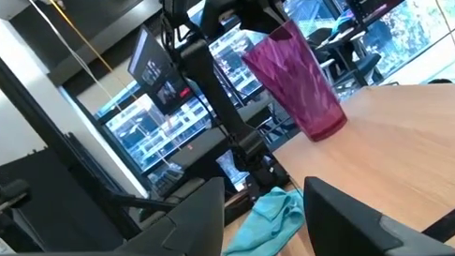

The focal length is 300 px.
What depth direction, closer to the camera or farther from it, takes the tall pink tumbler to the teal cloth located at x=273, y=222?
Farther.
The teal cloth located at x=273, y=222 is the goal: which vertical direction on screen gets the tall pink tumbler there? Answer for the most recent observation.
Down.
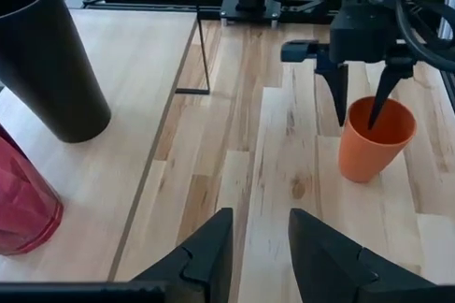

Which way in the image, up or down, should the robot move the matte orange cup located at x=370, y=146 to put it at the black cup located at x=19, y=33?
Up.
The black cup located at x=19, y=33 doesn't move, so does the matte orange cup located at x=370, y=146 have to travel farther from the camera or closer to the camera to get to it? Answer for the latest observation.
Closer.
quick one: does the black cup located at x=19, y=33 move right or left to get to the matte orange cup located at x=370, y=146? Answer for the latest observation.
Right.
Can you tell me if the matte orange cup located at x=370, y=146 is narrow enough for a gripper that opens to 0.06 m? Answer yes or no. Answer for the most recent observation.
No.
